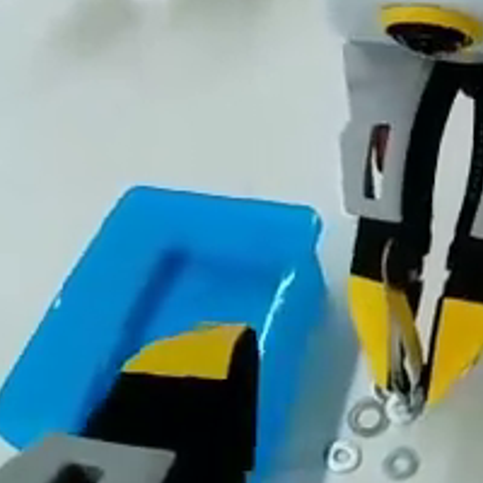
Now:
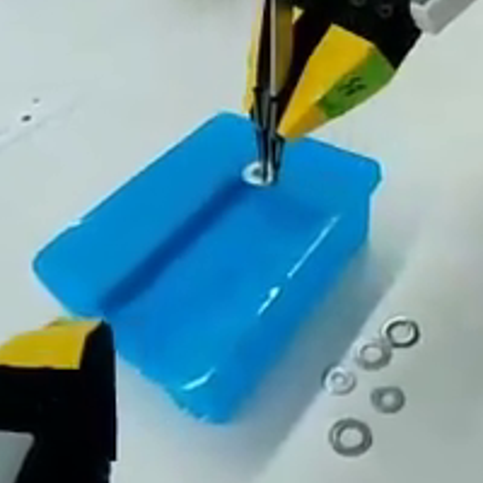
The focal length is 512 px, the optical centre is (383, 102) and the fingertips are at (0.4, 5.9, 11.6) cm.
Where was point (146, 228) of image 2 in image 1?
[90, 339]
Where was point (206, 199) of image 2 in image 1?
[143, 287]
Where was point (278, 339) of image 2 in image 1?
[269, 423]
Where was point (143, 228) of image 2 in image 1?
[88, 341]
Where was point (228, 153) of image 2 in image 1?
[153, 229]
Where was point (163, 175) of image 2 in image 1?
[93, 271]
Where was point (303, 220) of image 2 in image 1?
[253, 287]
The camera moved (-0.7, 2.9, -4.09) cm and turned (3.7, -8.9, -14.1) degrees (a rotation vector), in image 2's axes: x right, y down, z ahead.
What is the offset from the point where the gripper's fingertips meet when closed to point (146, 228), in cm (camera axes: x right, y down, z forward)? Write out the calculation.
In image 1: (90, 339)
Lens distortion: too large to triangulate
Depth by eye ≈ 27.6 cm
Right of the camera ≈ -14.2 cm
Down from the camera ≈ 7.5 cm
Offset = (right, down, depth) - fingertips = (-14.2, 7.5, 27.6) - (0.4, 5.9, 11.6) = (-14.6, 1.6, 16.0) cm
Would closing now pinch that exact spot? no
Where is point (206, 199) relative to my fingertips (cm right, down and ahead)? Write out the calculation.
In image 1: (143, 287)
Lens distortion: too large to triangulate
Depth by eye ≈ 32.0 cm
Right of the camera ≈ -11.7 cm
Down from the camera ≈ 6.4 cm
Offset = (right, down, depth) - fingertips = (-11.7, 6.4, 32.0) - (0.4, 5.9, 11.6) = (-12.1, 0.5, 20.4) cm
Would closing now pinch that exact spot? no
